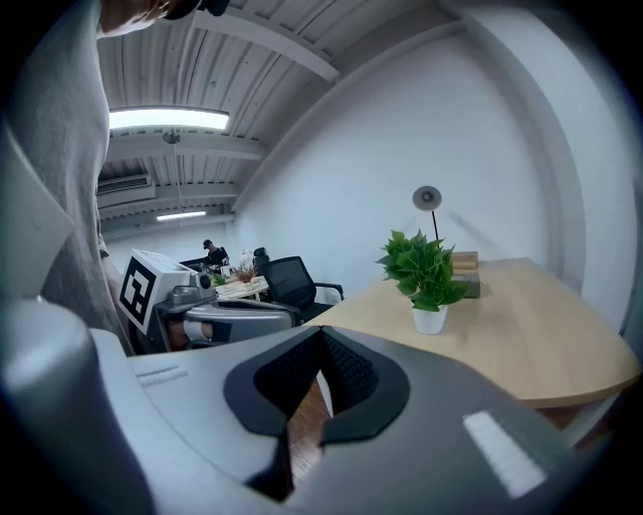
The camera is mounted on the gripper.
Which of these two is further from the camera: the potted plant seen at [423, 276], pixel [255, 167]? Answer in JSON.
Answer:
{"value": "pixel [255, 167]"}
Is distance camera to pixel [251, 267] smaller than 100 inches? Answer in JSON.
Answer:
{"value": true}
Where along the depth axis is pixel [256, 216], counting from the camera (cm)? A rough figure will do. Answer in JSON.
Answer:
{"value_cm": 270}
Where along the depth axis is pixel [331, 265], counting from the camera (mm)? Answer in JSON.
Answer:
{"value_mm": 1616}
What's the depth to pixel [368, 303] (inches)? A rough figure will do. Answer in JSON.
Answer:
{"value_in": 25}
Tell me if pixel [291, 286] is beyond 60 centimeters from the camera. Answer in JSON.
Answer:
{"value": true}
